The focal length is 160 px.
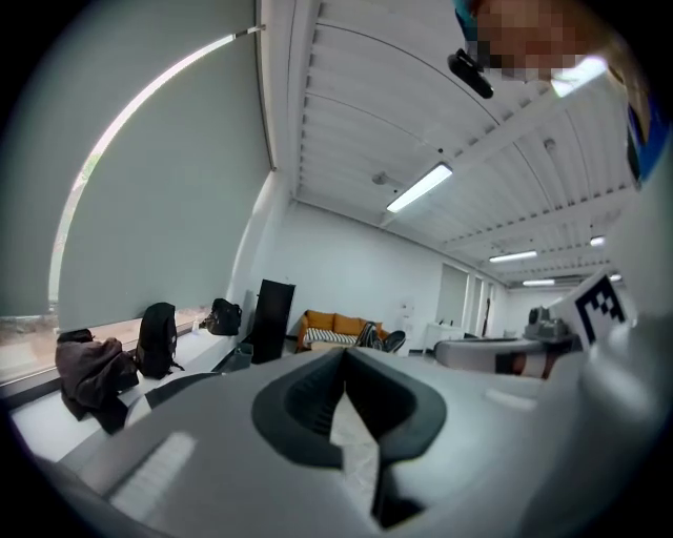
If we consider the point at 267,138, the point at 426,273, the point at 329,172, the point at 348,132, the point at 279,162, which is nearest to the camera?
the point at 267,138

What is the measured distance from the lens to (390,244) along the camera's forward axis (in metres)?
3.556

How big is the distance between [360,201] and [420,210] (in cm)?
119.0

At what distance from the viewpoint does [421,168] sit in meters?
1.829

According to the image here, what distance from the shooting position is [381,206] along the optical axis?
3.011m

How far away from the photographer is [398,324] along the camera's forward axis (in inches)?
131.72

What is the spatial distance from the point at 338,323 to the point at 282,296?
134.1 centimetres

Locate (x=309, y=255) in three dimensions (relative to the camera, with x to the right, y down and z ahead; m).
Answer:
(-0.622, -0.253, 3.035)

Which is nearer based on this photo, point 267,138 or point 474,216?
point 267,138

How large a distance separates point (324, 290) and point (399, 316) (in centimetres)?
178.8

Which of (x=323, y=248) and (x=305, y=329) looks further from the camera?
(x=323, y=248)

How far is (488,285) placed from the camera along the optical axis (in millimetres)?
4571

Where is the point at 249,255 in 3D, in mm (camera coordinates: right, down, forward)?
(-1157, -164, 1829)

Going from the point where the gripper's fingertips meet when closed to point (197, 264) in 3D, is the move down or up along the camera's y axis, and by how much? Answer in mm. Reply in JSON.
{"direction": "up", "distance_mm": 90}

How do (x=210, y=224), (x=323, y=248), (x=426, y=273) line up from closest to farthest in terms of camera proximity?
(x=210, y=224) → (x=323, y=248) → (x=426, y=273)

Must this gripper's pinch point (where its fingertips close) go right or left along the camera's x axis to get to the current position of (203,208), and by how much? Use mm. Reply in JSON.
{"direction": "left", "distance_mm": 1024}

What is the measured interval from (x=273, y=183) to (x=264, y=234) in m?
0.766

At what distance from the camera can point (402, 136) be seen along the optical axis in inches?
56.51

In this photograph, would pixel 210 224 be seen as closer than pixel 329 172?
Yes

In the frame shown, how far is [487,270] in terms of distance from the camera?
4.216 meters

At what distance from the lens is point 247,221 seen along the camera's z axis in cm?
178.9

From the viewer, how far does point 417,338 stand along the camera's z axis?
344.4cm

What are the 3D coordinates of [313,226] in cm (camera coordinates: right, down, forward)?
(-56.5, -86.5, 313.4)

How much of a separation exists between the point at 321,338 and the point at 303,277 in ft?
3.917

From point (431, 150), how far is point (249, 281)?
277.2 centimetres

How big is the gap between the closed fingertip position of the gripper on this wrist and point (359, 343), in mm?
1892

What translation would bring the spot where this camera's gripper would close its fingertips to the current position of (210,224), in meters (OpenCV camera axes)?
(-1.079, -0.419, 0.948)
